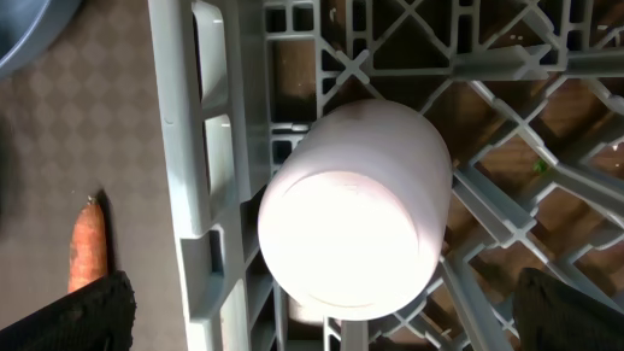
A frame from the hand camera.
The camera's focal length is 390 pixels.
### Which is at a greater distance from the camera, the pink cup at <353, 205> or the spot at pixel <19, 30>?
The spot at pixel <19, 30>, I'd say.

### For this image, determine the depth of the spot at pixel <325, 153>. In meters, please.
Somewhere near 0.119 meters.

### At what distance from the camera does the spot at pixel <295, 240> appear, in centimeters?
The depth is 11.9 centimeters.

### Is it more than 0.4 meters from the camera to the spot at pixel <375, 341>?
No.

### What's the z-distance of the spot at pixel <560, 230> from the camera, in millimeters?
The camera is 213 millimeters from the spot at pixel <560, 230>.

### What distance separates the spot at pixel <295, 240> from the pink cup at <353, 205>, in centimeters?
Close to 2.1 centimeters.

